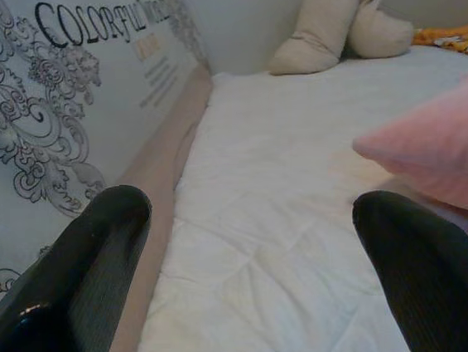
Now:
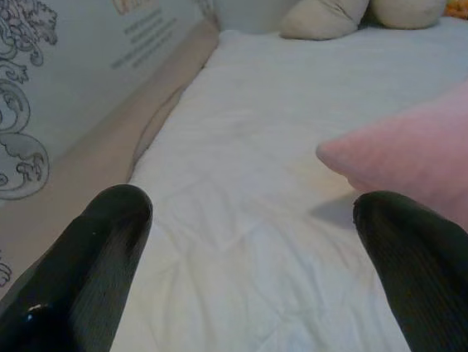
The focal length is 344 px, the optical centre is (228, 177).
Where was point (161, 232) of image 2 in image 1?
[223, 242]
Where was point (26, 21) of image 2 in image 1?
[79, 66]
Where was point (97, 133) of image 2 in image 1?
[137, 164]
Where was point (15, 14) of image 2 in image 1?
[71, 61]
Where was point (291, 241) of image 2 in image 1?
[347, 232]
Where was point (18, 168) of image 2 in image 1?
[87, 193]
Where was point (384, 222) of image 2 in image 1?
on the gripper
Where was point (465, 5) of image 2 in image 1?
[428, 35]
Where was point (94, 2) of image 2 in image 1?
[121, 50]
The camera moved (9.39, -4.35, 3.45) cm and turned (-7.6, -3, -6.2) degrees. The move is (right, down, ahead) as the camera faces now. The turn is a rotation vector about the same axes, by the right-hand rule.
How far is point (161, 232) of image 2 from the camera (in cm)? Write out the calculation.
In image 1: (223, 242)
Lens distortion: small
Corrected for the turn = (223, 242) rotated by (7.6, 3, 6.2) degrees = (237, 196)
Parallax in x = 237 - 161 = 76 px
Pixels from centre = 237 - 228 = 9 px
Depth = (focal length × move right - pixels from centre × move ahead) / parallax = (344 × 9.39 - 9 × 3.45) / 76 = (3230.16 - 31.05) / 76 = 3199.11 / 76 = 42.1 cm
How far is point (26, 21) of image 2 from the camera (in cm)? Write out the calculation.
In image 1: (79, 66)
Lens distortion: small
Corrected for the turn = (79, 66) rotated by (7.6, 3, 6.2) degrees = (108, 1)
Parallax in x = 108 - 26 = 82 px
Pixels from centre = 108 - 228 = -120 px
Depth = (focal length × move right - pixels from centre × move ahead) / parallax = (344 × 9.39 - (-120) × 3.45) / 82 = (3230.16 - (-414)) / 82 = 3644.16 / 82 = 44.4 cm
